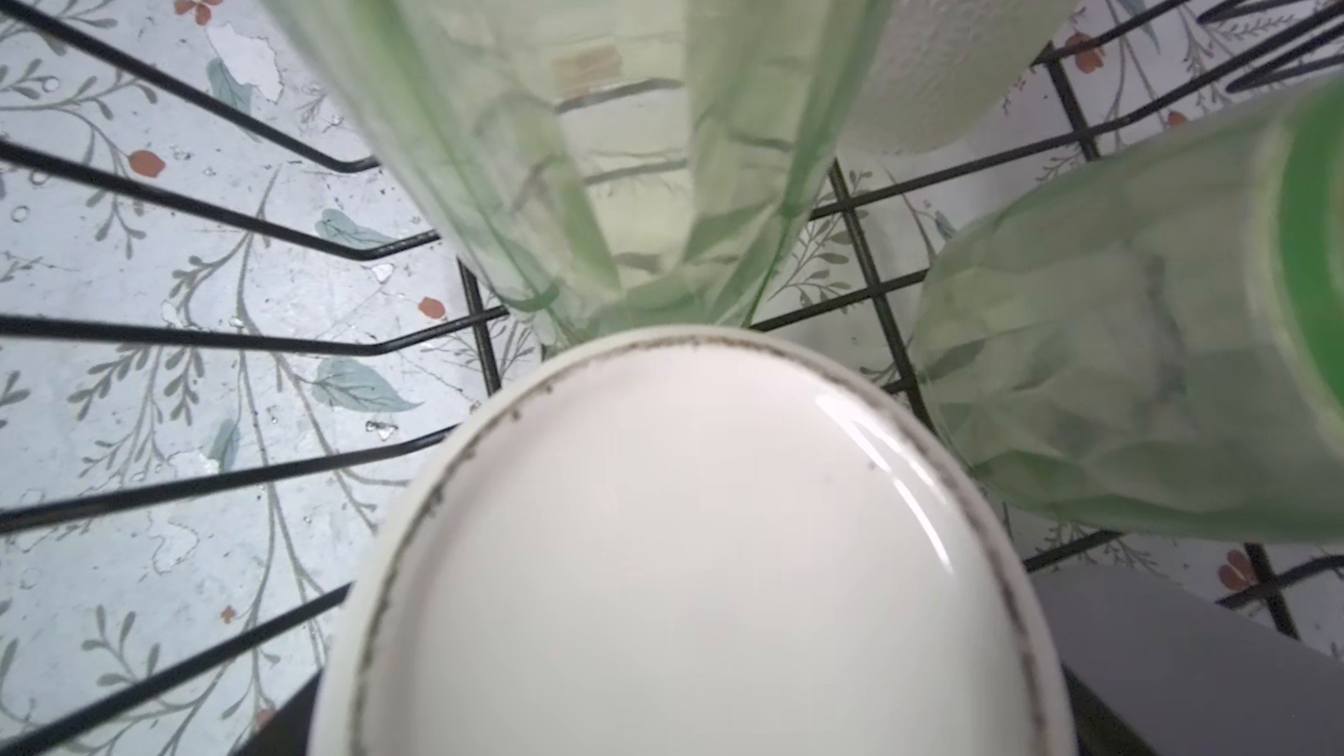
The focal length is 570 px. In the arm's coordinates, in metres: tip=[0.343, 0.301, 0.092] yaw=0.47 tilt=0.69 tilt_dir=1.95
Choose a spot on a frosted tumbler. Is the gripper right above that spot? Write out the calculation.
Frosted tumbler: pixel (1218, 337)
Going straight down, the gripper lands at: (667, 542)
Error right in the picture: about 0.071 m
Error up in the picture: about 0.041 m
Picture right, in the arm's axes = (cos(yaw), sin(yaw)) = (cos(0.47), sin(0.47)) = (0.892, 0.453)
Picture up, in the arm's axes = (-sin(yaw), cos(yaw)) = (-0.453, 0.892)
Move = error right * picture right + error up * picture up = 0.071 * (0.892, 0.453) + 0.041 * (-0.453, 0.892) = (0.045, 0.069) m
Goal = tip + move = (0.343, 0.301) + (0.045, 0.069) = (0.388, 0.370) m
Length of the move = sqrt(0.045^2 + 0.069^2) = 0.082 m
Lined up (within 0.02 m)? 0.082 >= 0.02, so no
